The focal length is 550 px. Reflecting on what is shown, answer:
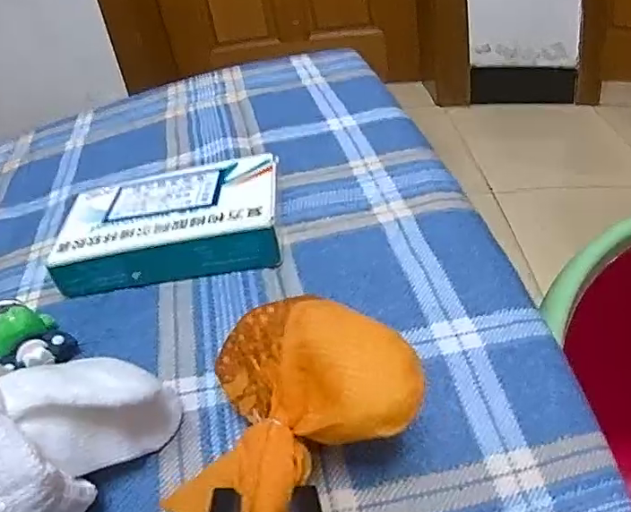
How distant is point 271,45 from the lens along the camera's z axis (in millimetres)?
1672

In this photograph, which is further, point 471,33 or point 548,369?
point 471,33

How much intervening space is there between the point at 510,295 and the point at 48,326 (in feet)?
0.530

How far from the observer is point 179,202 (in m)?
0.205

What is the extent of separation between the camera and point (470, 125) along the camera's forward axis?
4.840ft

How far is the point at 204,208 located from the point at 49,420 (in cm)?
10.2

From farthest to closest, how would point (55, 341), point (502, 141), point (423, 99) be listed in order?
point (423, 99)
point (502, 141)
point (55, 341)

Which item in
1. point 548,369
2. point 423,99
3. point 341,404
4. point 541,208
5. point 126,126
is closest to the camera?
point 341,404

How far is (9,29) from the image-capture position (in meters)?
1.334

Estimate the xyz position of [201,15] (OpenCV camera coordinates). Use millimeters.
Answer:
(-334, -772, 1596)

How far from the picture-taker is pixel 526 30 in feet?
4.672

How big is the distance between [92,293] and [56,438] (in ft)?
0.300

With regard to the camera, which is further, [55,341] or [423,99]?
[423,99]

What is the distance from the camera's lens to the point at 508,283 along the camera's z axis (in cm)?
17.5

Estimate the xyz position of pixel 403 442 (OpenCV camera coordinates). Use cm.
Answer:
(2.4, 4.7, 13.5)

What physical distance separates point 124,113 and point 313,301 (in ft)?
0.895

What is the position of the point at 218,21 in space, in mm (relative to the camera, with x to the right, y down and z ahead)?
(-283, -755, 1612)

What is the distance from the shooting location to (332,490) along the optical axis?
0.418 ft

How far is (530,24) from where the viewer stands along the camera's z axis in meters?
1.412

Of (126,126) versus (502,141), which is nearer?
(126,126)

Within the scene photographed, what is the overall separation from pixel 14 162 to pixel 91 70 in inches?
51.81

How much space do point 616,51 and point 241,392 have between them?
2.007 m

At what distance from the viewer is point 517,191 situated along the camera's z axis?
1.212 metres
